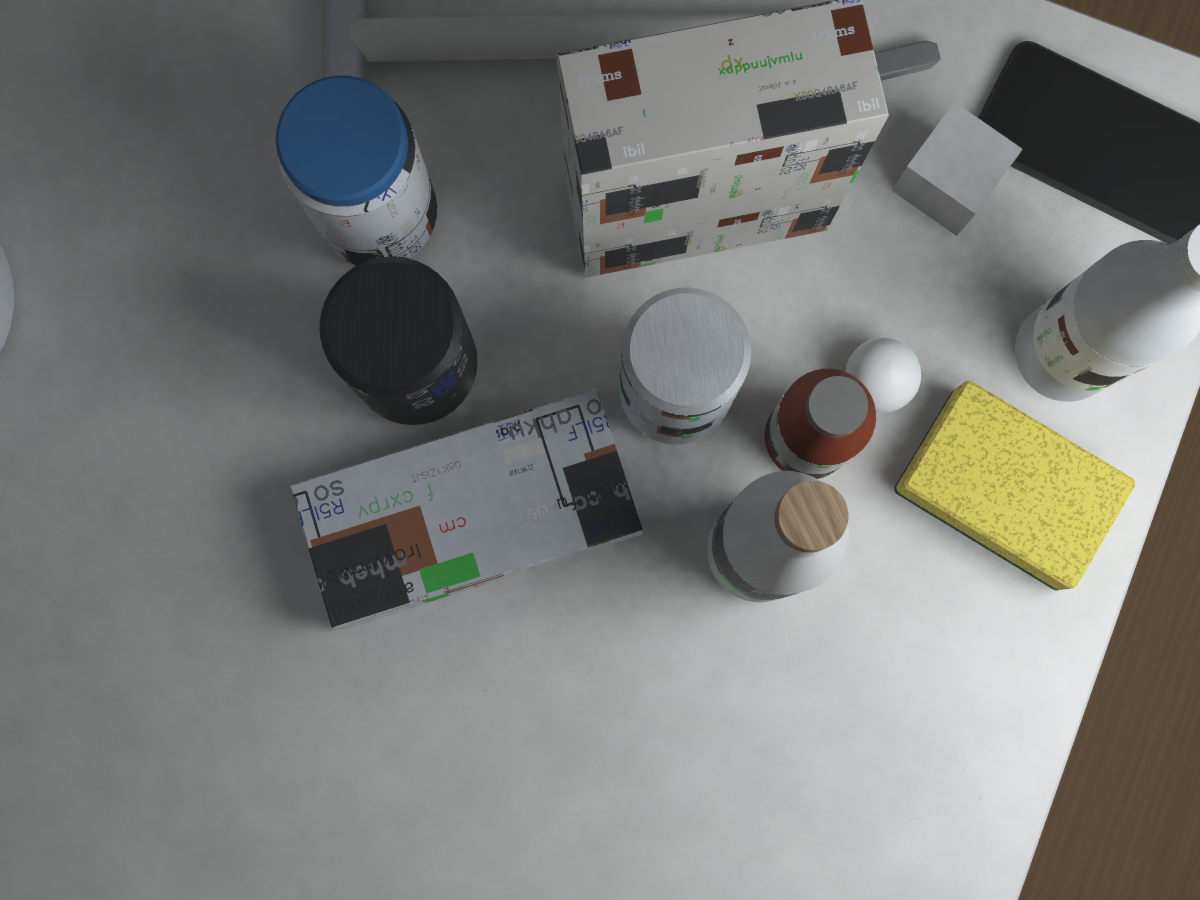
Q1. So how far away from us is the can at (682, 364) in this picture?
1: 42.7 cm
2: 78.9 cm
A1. 2

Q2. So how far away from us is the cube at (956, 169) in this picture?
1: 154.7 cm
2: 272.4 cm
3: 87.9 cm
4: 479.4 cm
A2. 3

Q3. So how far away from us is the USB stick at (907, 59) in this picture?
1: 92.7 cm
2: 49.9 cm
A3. 1

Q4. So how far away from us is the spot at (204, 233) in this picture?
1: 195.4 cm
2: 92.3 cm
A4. 2

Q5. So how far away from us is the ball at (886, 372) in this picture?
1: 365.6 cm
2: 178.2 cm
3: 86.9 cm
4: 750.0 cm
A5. 3

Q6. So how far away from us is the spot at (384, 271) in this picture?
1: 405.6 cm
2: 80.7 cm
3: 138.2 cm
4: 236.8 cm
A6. 2

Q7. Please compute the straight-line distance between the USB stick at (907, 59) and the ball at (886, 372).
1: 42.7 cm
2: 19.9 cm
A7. 2

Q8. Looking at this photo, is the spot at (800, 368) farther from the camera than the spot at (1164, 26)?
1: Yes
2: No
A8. 2

